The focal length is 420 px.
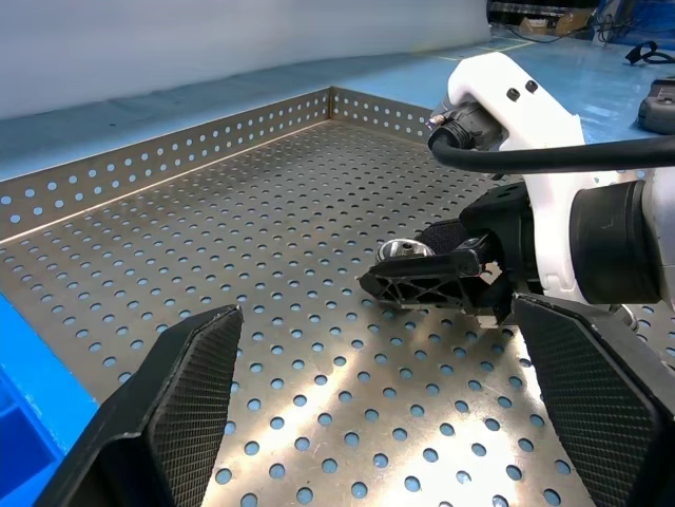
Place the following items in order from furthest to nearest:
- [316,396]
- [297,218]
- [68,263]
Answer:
[297,218] > [68,263] > [316,396]

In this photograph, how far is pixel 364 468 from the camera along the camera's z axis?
16.4 centimetres

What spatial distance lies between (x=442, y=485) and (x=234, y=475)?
81 mm

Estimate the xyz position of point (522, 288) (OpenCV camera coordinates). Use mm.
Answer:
(80, 13, 177)

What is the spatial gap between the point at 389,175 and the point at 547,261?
9.65 inches

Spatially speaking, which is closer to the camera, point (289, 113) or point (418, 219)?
point (418, 219)

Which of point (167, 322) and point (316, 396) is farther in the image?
point (167, 322)

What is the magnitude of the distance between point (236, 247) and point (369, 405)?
0.15m

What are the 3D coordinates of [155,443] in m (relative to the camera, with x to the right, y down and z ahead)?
(-0.027, 0.028, 0.061)

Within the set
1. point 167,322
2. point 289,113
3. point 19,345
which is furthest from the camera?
point 289,113

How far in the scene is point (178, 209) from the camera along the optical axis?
0.33 meters

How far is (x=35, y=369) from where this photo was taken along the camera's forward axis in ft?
0.44

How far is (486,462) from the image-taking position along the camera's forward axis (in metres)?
0.17

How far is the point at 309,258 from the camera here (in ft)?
0.91

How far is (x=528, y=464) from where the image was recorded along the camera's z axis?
0.548 feet

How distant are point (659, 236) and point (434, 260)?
0.273 ft

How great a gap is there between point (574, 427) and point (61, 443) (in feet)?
0.42

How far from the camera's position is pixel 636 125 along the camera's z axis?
21.15 inches

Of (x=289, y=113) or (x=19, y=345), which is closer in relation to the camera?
(x=19, y=345)

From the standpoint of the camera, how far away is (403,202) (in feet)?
1.12

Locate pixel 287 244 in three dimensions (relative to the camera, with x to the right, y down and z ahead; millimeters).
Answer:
(-35, -10, 290)

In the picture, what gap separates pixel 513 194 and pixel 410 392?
0.10 metres

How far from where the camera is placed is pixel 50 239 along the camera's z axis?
290 millimetres
